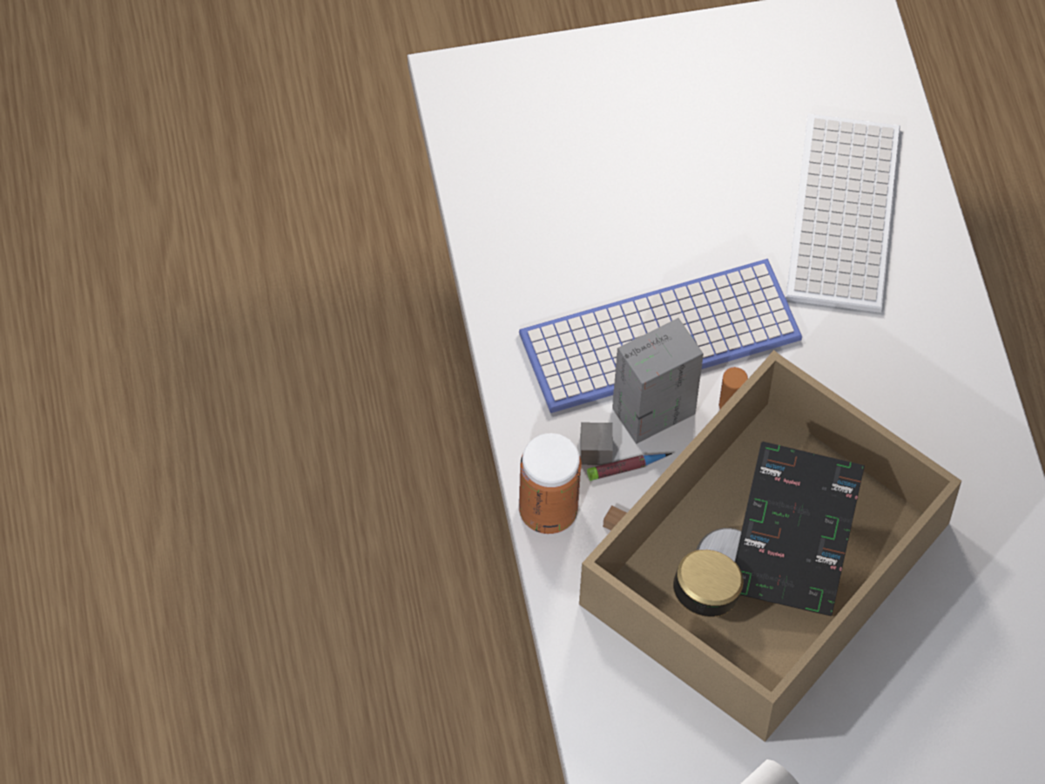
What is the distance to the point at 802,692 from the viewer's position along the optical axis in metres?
4.07

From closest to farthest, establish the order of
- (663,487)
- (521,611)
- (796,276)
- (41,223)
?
(663,487), (796,276), (521,611), (41,223)

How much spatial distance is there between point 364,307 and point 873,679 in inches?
53.32

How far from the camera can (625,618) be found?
13.375 feet

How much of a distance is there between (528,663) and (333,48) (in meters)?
1.17

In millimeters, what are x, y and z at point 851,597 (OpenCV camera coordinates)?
(423, 264, 4156)

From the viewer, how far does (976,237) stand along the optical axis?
17.174 ft

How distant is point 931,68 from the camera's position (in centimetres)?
539.6

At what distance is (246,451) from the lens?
5.02 meters

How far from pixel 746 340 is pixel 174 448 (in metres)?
1.10

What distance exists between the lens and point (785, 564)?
4.12 meters

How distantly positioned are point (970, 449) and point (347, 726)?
1088mm

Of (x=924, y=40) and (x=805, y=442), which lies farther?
(x=924, y=40)

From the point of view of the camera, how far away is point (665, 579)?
4.16m

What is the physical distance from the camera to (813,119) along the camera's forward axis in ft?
14.78

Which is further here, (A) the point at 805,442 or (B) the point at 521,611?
(B) the point at 521,611

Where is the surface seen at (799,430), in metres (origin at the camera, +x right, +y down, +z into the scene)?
(0.367, 0.051, 4.274)
